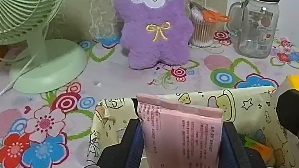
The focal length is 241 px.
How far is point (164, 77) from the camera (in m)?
0.426
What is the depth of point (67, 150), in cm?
28.1
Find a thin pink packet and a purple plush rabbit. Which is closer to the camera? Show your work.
Thin pink packet: pixel (182, 150), depth ≈ 10.9 cm
Purple plush rabbit: pixel (154, 21), depth ≈ 41.5 cm
Compare the depths: 10.9 < 41.5
Answer: thin pink packet
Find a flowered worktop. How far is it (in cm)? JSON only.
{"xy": [27, 135], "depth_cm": 29.3}
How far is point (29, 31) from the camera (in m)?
0.308
